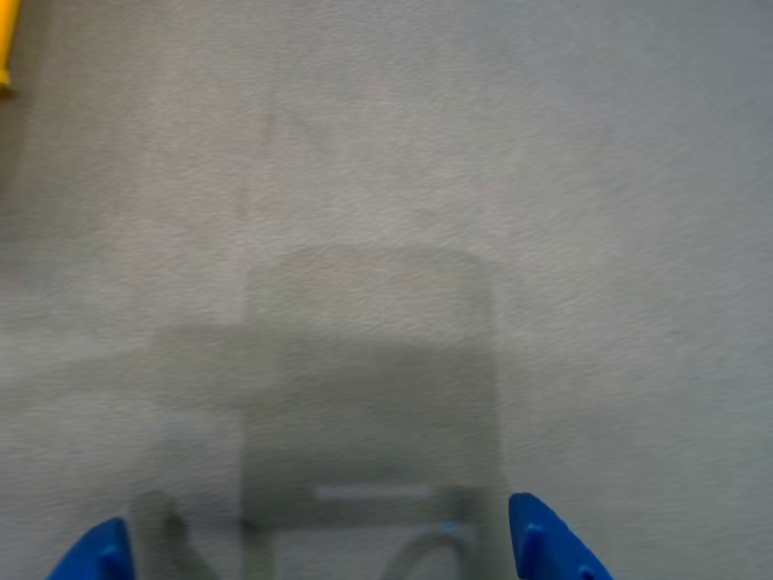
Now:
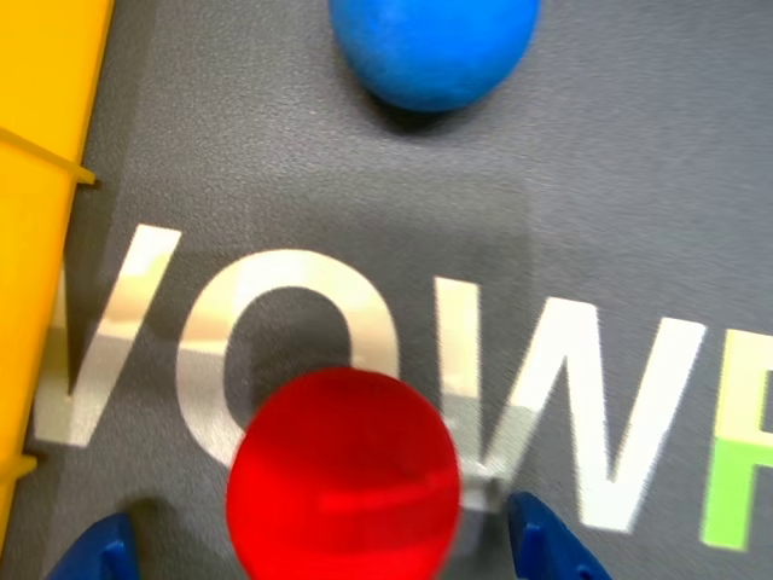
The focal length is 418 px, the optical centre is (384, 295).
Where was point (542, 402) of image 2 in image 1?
out of view
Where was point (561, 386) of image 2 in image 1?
out of view
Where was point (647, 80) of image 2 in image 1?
out of view
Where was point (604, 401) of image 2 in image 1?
out of view
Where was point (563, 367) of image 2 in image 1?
out of view
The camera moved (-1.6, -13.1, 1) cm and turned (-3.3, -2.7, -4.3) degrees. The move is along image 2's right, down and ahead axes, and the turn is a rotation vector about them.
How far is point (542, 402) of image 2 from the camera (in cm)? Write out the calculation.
Same point in image 1: out of view, so can't triangulate
Estimated depth ≈ 9.4 cm
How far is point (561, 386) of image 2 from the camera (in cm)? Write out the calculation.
Same point in image 1: out of view, so can't triangulate
Estimated depth ≈ 9.5 cm
